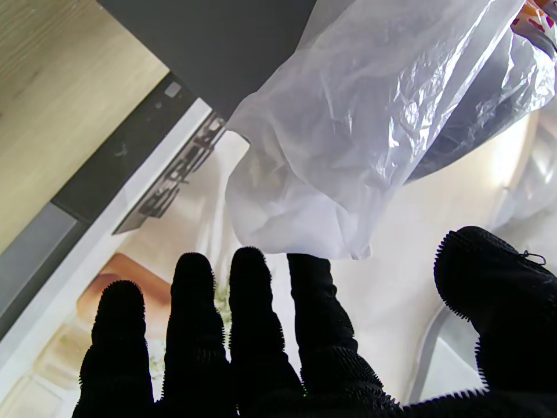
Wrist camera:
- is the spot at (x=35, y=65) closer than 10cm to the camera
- No
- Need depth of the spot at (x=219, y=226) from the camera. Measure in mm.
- The spot at (x=219, y=226) sits about 529mm away.
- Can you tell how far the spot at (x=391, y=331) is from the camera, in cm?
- I'd say 54.6cm.
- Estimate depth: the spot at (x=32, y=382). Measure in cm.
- It's roughly 44.3cm from the lens.
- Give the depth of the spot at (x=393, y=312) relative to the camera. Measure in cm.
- 55.3cm, roughly.
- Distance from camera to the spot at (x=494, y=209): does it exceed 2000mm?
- No
